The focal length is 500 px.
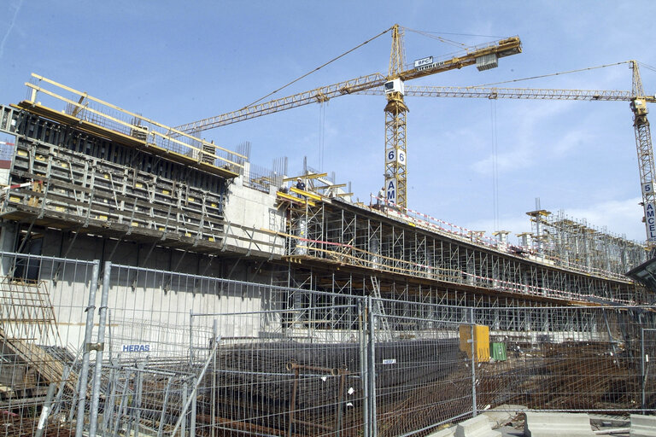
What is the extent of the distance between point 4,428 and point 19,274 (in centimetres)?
1082

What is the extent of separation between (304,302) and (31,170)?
13.1 metres

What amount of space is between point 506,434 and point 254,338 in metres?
5.02

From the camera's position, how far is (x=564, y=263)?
55.2 meters

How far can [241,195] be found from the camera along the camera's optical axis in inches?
917

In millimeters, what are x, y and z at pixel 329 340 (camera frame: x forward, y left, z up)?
(8891, -23, -2163)

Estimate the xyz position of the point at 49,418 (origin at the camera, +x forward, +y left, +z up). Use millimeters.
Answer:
(7695, 4259, -3059)

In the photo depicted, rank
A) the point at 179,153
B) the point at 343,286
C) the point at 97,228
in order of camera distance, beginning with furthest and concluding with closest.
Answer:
1. the point at 343,286
2. the point at 179,153
3. the point at 97,228

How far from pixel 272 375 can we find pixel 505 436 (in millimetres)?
4459

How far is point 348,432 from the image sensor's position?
7090 mm

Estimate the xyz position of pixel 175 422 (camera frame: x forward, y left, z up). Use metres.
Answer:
(8.44, 2.55, -3.41)

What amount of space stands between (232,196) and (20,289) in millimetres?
10818

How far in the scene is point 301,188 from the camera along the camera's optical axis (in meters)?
25.9

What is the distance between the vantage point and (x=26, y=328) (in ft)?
25.0

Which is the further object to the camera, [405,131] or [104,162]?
[405,131]

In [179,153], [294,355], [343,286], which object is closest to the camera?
[294,355]

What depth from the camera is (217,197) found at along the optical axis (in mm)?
22156

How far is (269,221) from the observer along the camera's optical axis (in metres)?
24.2

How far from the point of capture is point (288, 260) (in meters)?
22.8

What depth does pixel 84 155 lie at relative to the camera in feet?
59.2

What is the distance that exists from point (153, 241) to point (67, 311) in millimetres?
4032

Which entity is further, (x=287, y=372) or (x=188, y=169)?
(x=188, y=169)

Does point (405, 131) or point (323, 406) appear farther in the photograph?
point (405, 131)
